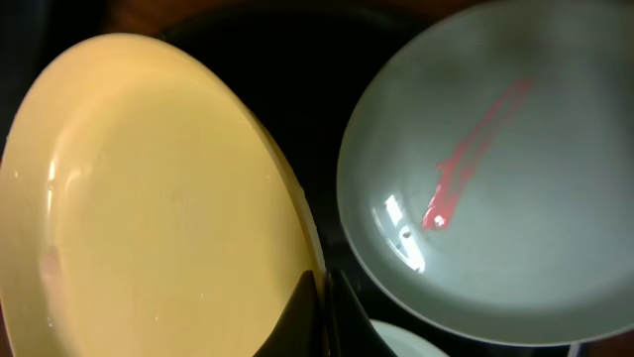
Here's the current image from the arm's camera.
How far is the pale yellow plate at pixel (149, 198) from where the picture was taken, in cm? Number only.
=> 13.6
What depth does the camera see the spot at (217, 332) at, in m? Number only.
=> 0.125
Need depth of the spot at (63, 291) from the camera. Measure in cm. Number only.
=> 15.3
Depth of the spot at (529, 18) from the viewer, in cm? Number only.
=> 15.2
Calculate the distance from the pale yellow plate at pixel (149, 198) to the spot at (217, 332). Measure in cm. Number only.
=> 6.2
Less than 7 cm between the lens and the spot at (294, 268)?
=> nope
